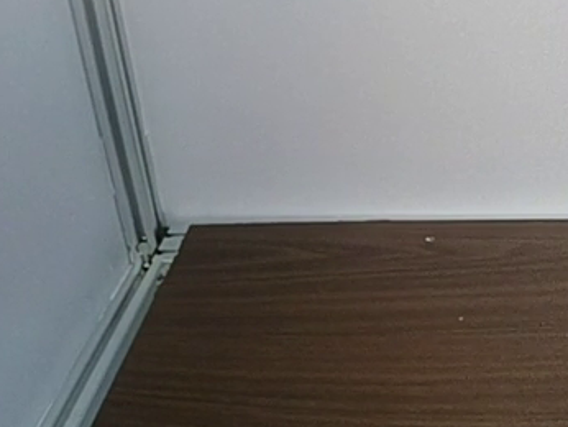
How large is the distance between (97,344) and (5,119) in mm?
165

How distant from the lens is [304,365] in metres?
0.313

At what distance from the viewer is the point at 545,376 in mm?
285

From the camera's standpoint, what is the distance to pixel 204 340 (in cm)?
33.8

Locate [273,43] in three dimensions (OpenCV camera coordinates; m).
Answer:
(-0.006, -0.136, 0.431)

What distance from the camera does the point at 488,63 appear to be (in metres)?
0.417

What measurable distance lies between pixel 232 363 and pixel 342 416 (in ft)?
0.254

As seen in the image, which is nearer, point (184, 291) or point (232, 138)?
point (184, 291)

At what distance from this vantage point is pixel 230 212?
499mm

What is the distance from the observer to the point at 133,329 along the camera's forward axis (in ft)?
1.164

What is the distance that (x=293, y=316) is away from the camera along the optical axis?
35.4 cm

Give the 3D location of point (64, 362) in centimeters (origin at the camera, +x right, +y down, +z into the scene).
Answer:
(-15.6, 10.6, 36.3)

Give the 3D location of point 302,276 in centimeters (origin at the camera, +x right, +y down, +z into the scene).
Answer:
(1.4, 4.5, 39.4)

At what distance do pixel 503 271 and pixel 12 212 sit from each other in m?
0.339

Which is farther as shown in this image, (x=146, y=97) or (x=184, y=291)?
(x=146, y=97)

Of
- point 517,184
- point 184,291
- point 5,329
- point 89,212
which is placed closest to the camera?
point 5,329

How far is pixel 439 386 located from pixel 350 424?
0.057m

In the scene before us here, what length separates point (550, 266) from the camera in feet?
1.248

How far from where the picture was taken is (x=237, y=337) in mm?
339

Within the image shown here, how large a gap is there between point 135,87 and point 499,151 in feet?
1.037

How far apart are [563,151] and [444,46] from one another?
5.45 inches

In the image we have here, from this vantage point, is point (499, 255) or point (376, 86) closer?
point (499, 255)

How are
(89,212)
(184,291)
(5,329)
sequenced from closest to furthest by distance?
(5,329) < (184,291) < (89,212)
